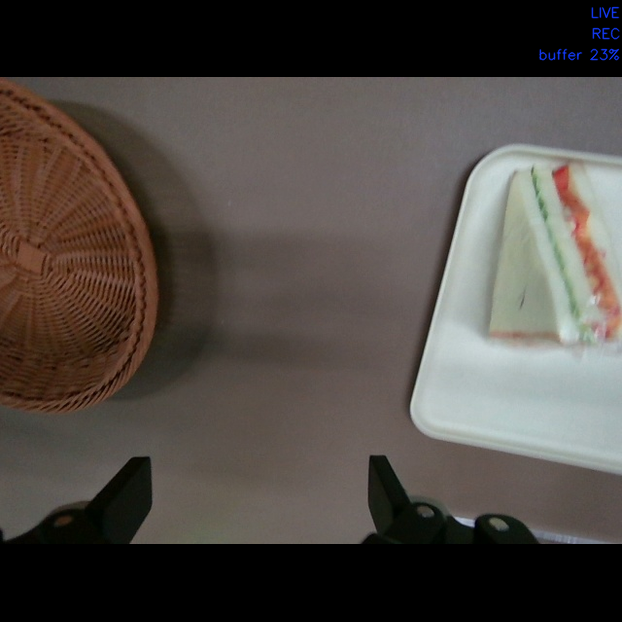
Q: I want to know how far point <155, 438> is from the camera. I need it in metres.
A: 0.416m
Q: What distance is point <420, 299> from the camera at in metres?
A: 0.339m
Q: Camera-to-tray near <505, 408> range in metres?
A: 0.354m
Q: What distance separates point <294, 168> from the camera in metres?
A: 0.321m
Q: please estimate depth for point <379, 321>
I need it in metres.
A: 0.349m
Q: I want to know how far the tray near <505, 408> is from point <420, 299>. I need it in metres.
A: 0.134m
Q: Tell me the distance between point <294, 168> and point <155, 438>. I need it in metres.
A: 0.321m
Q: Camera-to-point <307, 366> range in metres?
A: 0.371m
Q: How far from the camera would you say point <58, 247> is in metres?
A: 0.352m
